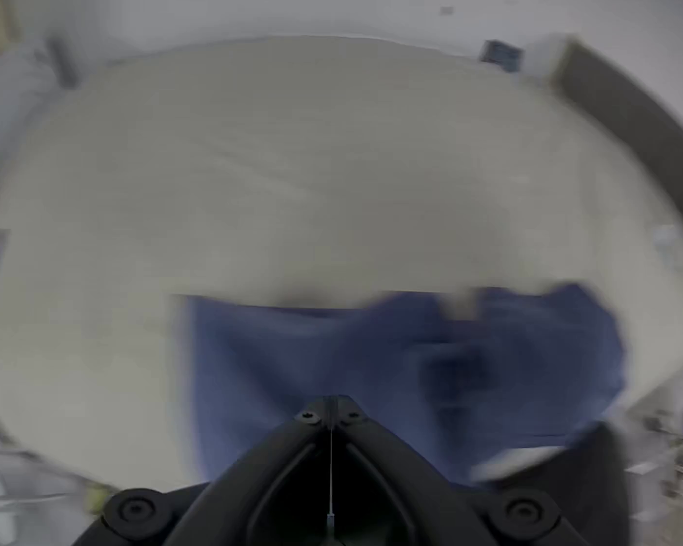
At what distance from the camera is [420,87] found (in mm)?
485

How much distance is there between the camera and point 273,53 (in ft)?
2.160

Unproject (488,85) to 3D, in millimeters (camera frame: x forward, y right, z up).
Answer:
(530, 370, 470)

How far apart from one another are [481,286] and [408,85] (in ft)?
1.543

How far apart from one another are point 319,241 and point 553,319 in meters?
0.255

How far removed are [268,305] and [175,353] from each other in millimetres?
105

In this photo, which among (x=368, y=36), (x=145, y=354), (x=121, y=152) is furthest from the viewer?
(x=368, y=36)

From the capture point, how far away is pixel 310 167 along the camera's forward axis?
0.338m

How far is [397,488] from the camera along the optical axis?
0.172 ft

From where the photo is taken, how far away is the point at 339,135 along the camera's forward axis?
0.375 m

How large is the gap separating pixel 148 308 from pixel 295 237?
18.0 centimetres

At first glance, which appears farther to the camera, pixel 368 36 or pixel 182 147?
pixel 368 36

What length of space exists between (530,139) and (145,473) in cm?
73.1

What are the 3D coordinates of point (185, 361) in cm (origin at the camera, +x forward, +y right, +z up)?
(22.5, -14.5, -8.3)

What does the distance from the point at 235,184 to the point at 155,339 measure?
21.1cm

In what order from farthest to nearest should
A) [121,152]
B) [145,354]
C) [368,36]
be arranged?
[368,36]
[121,152]
[145,354]

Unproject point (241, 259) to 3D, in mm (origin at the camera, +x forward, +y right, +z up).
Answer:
(273, -103, 14)

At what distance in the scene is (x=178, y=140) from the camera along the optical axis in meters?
0.399

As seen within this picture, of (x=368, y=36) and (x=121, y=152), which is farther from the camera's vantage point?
(x=368, y=36)

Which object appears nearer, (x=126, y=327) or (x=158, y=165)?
(x=126, y=327)

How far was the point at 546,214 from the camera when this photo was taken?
299 mm

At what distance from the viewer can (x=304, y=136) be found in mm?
376

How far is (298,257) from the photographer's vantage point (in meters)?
0.270
